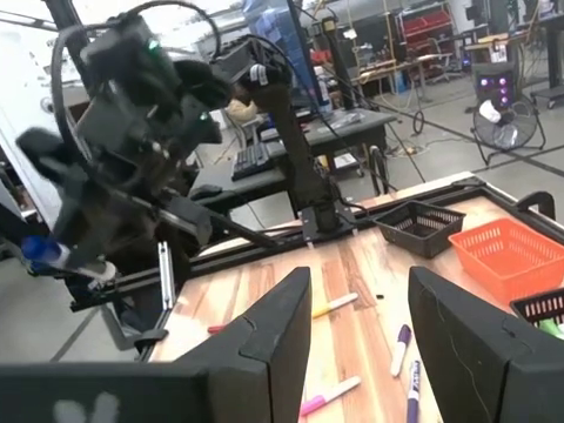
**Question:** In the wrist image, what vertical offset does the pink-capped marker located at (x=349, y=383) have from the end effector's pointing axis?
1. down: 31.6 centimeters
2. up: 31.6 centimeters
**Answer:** 1

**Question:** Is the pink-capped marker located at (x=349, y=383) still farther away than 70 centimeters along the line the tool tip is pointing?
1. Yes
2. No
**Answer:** 2

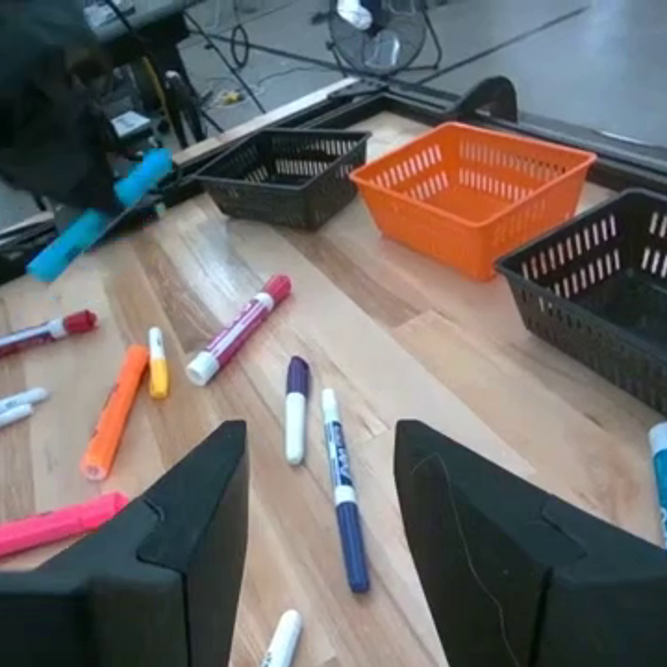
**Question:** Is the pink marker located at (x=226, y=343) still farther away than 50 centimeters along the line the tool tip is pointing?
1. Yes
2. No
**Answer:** 2

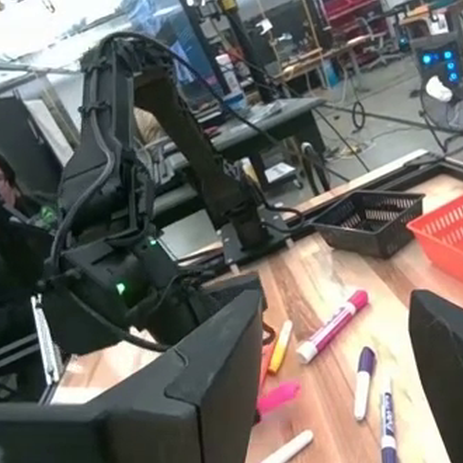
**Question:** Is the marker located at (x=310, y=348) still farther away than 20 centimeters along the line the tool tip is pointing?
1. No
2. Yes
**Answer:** 2

